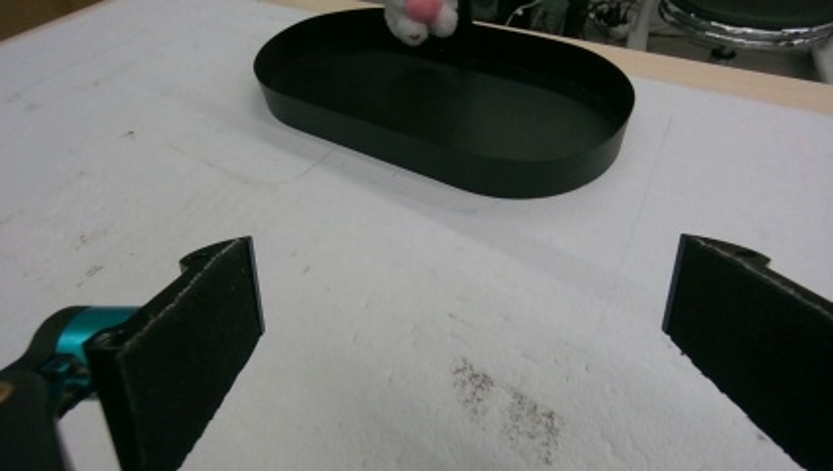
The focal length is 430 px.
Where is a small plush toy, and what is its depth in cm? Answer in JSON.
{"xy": [423, 24], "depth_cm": 34.1}
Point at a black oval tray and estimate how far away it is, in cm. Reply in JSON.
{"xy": [494, 108], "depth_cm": 32.2}
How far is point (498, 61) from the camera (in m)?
0.36
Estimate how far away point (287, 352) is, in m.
0.20
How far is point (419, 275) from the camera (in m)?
0.23
